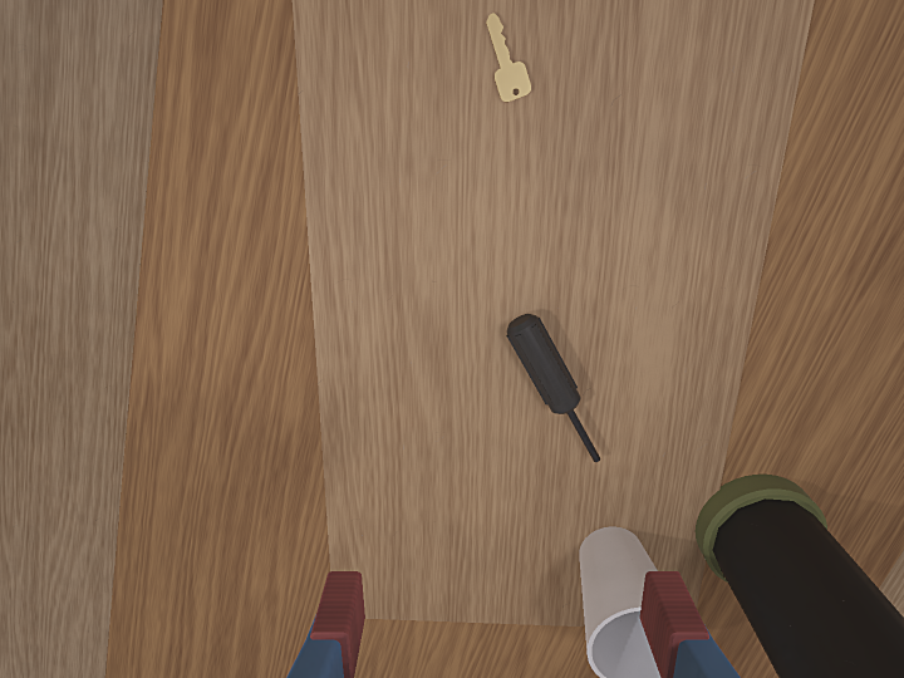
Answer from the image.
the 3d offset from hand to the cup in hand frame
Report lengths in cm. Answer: Right: 9.1 cm, down: 18.7 cm and forward: 19.0 cm
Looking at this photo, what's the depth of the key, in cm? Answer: 35.2 cm
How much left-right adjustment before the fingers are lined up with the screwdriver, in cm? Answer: Right: 4.9 cm
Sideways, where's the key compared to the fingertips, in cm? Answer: Right: 1.9 cm
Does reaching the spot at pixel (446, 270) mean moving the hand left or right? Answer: Left
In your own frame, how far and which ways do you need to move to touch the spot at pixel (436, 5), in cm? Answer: Left: 2.4 cm, up: 16.7 cm and forward: 27.9 cm
